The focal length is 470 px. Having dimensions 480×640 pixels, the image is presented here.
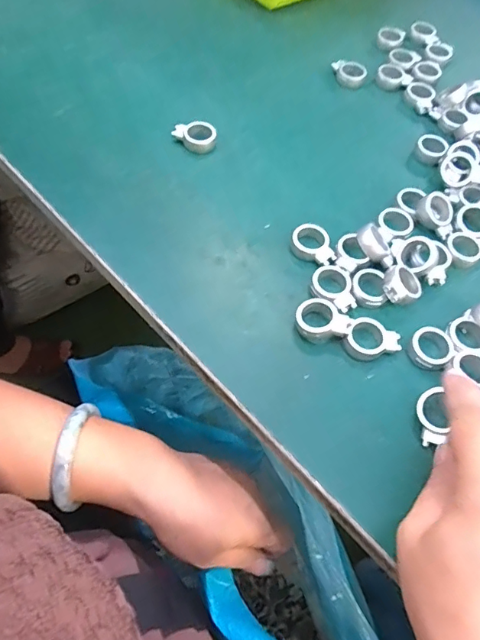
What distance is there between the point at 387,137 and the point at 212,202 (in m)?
0.168

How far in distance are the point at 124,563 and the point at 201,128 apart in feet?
1.049

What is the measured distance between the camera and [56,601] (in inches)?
7.37

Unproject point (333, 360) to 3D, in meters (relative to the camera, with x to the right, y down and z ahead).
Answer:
(0.058, 0.025, 0.290)

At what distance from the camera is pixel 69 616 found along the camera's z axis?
0.186 metres

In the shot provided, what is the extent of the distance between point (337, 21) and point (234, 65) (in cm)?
14.3

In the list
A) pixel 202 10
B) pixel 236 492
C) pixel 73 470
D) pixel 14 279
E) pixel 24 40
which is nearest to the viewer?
pixel 73 470

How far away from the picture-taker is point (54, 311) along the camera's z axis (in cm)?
102.9

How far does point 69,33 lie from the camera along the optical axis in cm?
44.0

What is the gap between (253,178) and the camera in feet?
1.194

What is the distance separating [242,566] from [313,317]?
181mm

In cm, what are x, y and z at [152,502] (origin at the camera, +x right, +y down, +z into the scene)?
(-5.5, 11.5, 29.5)

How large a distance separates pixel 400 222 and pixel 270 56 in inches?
8.73

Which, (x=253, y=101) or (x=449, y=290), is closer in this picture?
(x=449, y=290)

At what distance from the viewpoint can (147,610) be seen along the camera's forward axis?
0.278 m

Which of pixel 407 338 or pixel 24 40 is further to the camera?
pixel 24 40

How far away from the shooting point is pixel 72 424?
294 millimetres

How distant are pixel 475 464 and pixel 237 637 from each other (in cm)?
21.4

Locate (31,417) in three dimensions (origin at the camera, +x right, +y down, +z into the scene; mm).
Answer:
(-133, 62, 300)

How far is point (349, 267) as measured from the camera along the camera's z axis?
318 mm

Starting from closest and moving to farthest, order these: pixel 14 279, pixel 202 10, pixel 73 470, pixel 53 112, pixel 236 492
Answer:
pixel 73 470 → pixel 236 492 → pixel 53 112 → pixel 202 10 → pixel 14 279

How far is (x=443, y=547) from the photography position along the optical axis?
187 mm

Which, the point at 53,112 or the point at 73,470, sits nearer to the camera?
the point at 73,470
